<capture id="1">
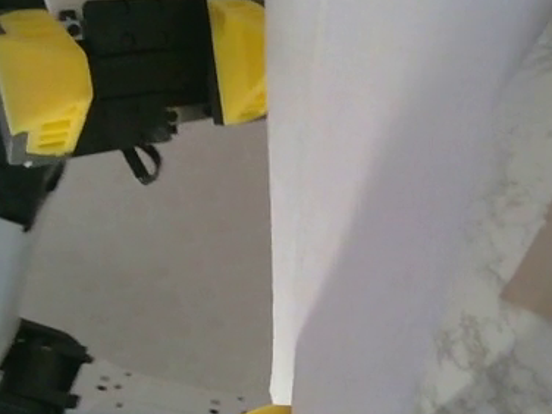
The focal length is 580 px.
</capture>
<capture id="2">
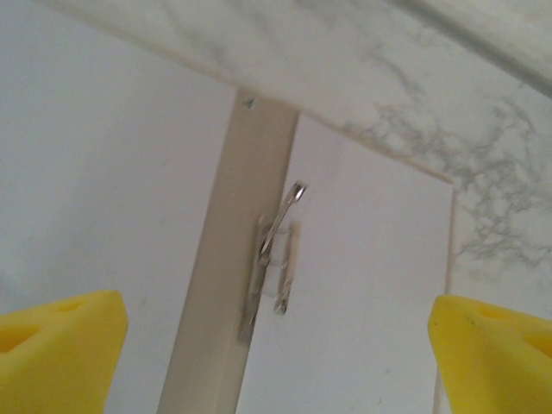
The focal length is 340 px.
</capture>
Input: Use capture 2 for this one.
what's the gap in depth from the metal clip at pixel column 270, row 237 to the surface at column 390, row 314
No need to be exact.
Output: about 48 mm
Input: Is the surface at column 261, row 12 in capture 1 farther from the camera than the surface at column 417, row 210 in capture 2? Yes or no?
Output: no
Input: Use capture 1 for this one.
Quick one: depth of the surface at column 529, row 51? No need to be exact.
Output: about 775 mm
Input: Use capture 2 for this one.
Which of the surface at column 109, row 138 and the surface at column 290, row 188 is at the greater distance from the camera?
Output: the surface at column 290, row 188
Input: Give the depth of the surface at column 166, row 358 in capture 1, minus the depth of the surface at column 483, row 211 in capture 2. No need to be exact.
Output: 456 mm
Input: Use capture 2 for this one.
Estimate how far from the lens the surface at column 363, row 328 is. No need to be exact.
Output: about 310 mm
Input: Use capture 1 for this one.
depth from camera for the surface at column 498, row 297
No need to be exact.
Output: about 600 mm
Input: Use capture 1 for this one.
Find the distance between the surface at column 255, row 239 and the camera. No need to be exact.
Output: about 828 mm
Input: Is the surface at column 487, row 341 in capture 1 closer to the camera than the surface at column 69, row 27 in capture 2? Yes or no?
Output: no
